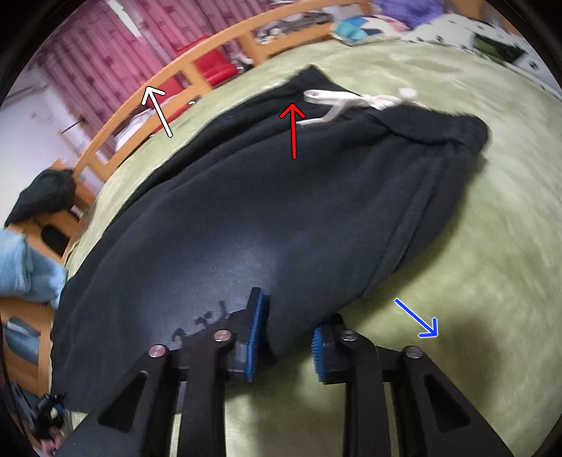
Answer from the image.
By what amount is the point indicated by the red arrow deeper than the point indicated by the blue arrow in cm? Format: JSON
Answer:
{"result_cm": 16.4}
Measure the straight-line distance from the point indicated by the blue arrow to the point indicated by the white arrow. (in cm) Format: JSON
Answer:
{"result_cm": 107.3}
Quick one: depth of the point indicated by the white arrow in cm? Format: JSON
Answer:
{"result_cm": 60.1}
